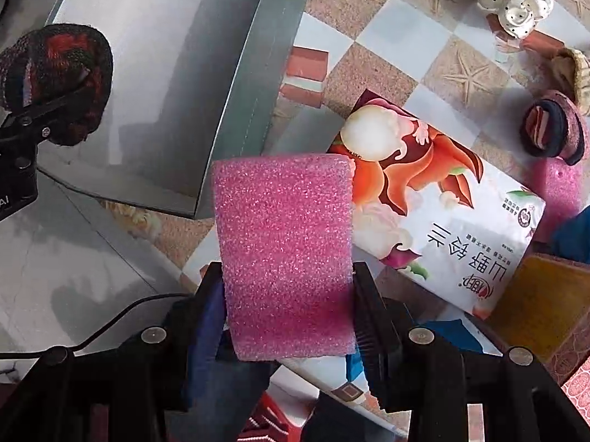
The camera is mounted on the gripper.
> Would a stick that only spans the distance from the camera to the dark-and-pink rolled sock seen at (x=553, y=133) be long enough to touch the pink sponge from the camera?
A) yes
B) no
A) yes
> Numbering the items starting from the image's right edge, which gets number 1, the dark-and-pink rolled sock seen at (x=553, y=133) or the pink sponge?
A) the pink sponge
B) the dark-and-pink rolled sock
B) the dark-and-pink rolled sock
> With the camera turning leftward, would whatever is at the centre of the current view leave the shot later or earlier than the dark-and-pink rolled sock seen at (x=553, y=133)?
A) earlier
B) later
B) later
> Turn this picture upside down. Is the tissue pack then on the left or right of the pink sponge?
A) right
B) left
B) left
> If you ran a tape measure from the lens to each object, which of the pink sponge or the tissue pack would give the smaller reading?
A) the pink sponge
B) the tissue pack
A) the pink sponge
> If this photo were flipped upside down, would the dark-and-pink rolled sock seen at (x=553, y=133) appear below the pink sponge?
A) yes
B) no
A) yes
